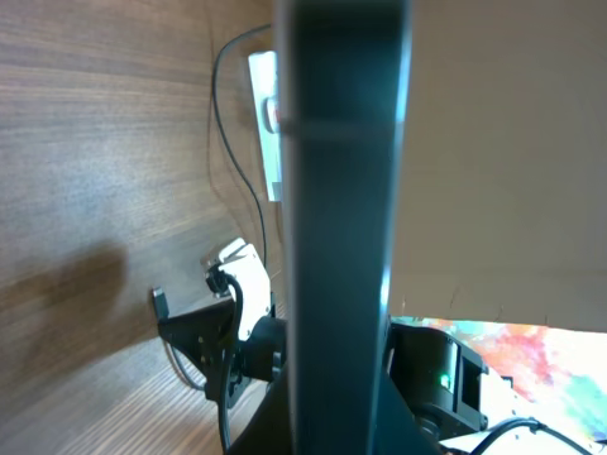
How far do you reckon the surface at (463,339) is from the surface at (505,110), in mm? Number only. 1998
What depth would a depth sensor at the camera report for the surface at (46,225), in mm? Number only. 311
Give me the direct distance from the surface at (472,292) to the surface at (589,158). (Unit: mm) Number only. 382
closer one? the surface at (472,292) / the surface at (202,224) surface at (202,224)
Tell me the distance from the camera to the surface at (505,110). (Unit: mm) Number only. 804
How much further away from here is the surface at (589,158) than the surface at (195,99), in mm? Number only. 318
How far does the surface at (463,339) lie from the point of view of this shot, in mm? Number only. 2473
